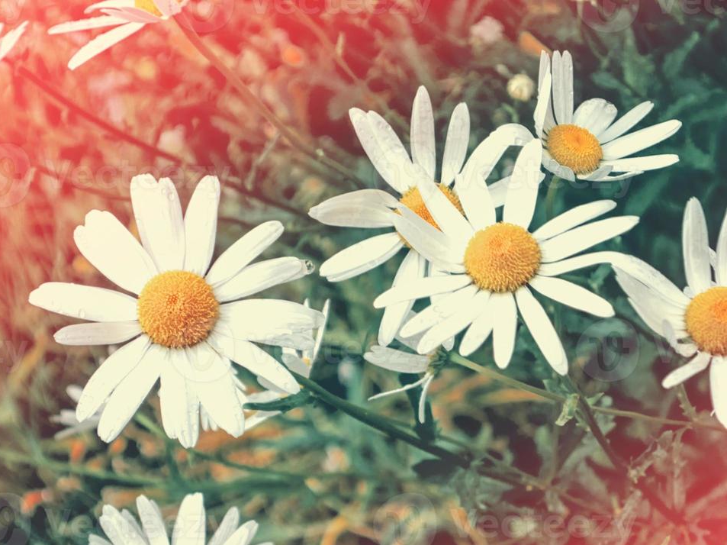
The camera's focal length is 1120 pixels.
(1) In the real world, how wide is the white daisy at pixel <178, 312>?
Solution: About 49 millimetres.
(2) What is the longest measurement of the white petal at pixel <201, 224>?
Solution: About 18 millimetres, I think.
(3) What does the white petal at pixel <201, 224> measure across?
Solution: My estimate is 6 millimetres.
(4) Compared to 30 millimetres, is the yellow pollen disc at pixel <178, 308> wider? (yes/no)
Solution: No.
